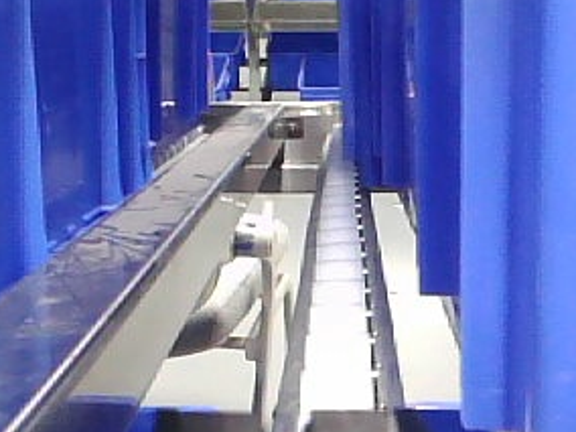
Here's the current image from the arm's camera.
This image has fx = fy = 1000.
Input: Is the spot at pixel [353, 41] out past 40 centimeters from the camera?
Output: yes
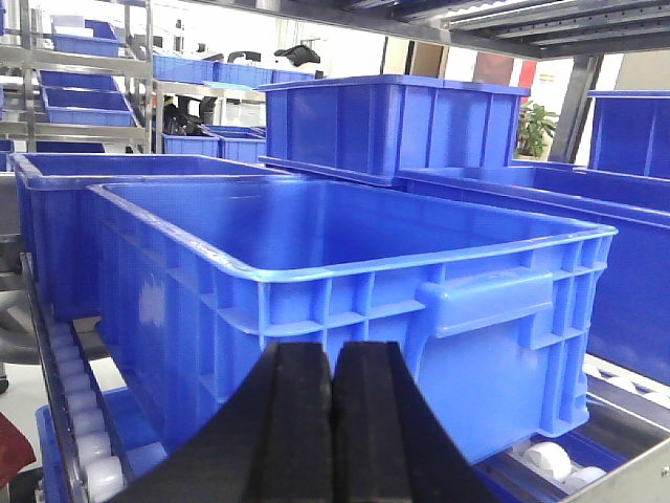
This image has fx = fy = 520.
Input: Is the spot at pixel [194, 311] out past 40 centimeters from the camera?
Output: no
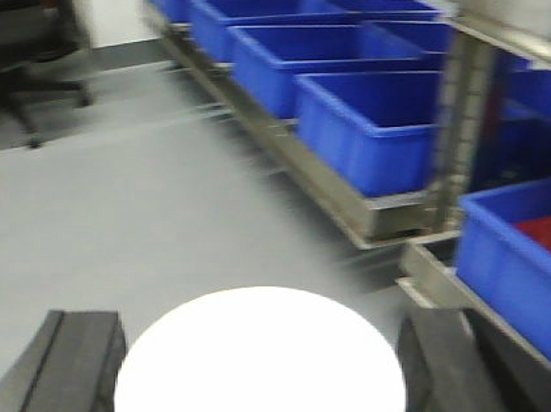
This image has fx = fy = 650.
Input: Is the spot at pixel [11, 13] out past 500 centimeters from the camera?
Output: no
